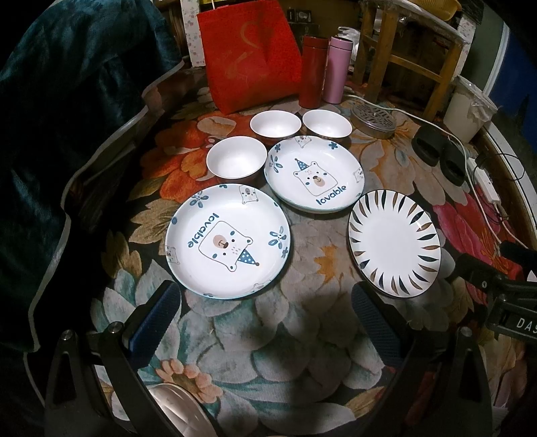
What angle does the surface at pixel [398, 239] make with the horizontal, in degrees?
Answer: about 1 degree
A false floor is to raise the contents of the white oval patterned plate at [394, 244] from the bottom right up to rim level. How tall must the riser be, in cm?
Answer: about 2.5 cm
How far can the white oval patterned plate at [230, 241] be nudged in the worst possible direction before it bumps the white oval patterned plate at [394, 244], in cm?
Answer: about 9.9 cm
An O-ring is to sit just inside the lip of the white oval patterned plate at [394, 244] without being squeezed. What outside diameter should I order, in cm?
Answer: about 18.3 cm
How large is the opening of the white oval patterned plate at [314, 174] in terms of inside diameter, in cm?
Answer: about 17.7 cm
